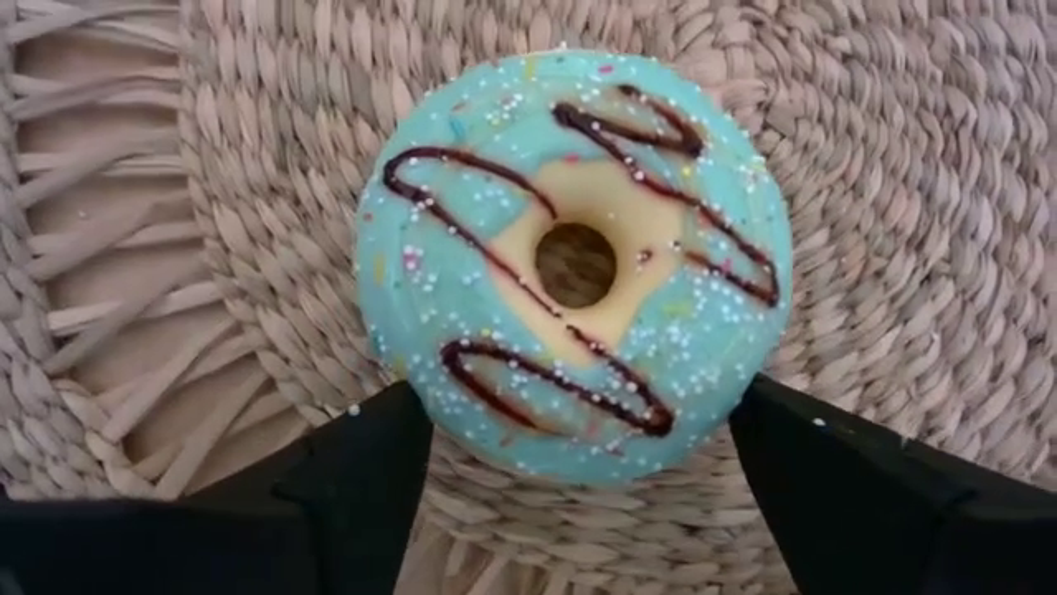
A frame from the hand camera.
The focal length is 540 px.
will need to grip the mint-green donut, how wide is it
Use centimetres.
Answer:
Roughly 7.3 centimeters
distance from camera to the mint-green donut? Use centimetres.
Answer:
Roughly 8.3 centimeters
